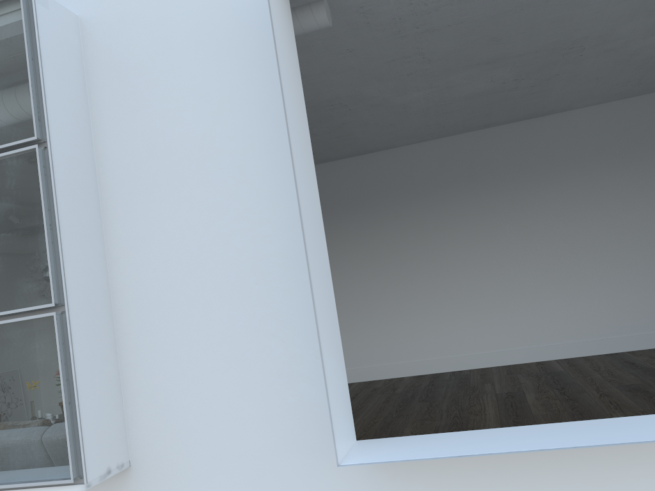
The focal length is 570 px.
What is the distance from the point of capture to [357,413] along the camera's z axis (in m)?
5.95

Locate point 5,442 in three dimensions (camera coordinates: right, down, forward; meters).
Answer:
(-9.45, 5.79, 16.65)

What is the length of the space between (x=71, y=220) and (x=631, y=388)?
4975mm

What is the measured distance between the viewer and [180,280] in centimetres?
280

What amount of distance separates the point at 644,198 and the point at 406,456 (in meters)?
6.49

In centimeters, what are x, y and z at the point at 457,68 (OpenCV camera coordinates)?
(125, -170, 543)

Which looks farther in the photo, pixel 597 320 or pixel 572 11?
pixel 597 320

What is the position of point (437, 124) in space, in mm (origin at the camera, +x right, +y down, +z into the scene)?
(1402, -1550, 7252)

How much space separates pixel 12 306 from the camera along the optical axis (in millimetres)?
18849

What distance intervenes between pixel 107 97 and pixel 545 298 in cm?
626

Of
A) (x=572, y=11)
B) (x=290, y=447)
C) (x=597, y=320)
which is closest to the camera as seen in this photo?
(x=290, y=447)

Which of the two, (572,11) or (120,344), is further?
(572,11)

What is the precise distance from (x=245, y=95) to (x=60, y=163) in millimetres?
941

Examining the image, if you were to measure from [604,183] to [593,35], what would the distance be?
2795mm

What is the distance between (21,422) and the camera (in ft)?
55.6

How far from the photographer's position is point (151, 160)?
2.88 meters

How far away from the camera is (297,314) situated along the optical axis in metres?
2.64

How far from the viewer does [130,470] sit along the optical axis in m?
2.82

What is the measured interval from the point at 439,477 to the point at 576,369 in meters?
4.80

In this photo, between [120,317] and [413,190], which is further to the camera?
[413,190]

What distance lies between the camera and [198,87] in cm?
284

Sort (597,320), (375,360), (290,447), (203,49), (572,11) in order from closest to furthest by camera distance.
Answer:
(290,447) < (203,49) < (572,11) < (597,320) < (375,360)

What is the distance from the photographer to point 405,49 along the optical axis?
4822 mm
